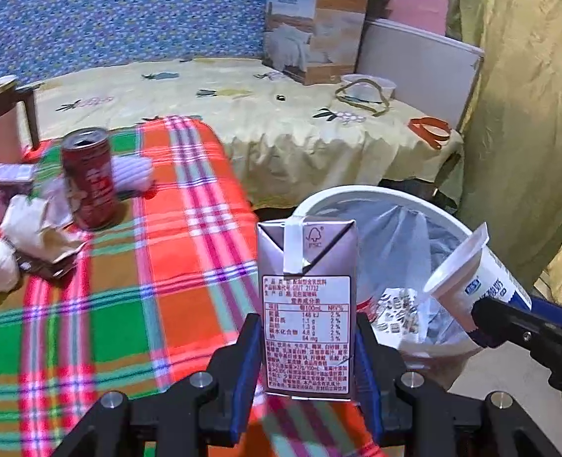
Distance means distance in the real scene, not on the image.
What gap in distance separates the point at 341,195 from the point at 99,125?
0.619m

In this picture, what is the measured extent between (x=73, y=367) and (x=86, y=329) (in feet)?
0.097

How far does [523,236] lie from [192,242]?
3.218ft

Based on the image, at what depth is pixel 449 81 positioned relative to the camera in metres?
0.919

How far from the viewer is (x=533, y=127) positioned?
0.646 metres

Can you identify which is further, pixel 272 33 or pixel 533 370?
pixel 272 33

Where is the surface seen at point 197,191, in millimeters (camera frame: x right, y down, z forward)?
(-87, -39, 312)

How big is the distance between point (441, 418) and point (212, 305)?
0.175 meters

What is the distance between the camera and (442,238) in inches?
13.74

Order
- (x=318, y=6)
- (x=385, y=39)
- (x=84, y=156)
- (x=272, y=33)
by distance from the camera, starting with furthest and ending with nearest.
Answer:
1. (x=272, y=33)
2. (x=385, y=39)
3. (x=318, y=6)
4. (x=84, y=156)

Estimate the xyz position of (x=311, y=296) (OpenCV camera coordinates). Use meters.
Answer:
(0.011, 0.023, 0.104)

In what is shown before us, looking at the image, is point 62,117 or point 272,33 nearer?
point 62,117

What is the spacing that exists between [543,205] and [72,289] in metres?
1.069

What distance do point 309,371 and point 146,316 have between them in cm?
13.5

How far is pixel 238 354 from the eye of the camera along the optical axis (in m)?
0.089

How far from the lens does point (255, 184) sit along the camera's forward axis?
0.685 m

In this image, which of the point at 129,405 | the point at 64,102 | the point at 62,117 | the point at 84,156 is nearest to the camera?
the point at 129,405

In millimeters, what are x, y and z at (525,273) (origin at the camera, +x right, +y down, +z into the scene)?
(831, 144, 793)

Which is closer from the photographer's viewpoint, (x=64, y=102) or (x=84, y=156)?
(x=84, y=156)

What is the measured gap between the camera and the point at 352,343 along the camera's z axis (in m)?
0.100

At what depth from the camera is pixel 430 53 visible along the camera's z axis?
951 mm

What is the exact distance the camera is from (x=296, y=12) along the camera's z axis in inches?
41.34

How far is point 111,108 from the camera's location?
718 millimetres
